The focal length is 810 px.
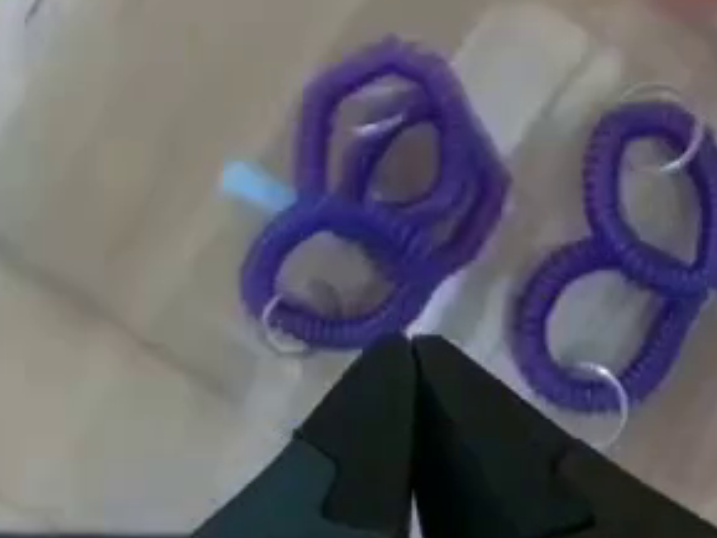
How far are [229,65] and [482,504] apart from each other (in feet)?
0.619

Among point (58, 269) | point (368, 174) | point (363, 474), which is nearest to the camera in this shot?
point (363, 474)

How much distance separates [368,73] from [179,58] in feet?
0.195

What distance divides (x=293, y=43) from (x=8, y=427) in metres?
0.150

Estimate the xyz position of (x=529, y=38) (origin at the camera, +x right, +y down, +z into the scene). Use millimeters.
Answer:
(50, -68, 233)

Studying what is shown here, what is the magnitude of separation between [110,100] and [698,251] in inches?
6.97

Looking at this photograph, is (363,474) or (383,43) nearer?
(363,474)

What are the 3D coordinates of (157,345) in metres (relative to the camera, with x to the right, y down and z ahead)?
(-0.062, 0.024, 0.249)

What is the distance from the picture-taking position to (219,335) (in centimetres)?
24.8

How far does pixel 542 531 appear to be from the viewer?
0.200 feet

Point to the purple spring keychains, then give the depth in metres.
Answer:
(375, 219), 0.223 metres

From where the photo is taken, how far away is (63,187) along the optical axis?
0.794 feet

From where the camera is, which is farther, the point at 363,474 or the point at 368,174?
the point at 368,174

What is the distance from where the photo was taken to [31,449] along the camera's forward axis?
255mm

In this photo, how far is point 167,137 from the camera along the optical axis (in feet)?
0.785

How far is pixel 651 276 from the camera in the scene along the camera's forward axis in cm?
22.4

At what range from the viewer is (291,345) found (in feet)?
0.814

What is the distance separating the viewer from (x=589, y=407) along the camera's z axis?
9.46 inches
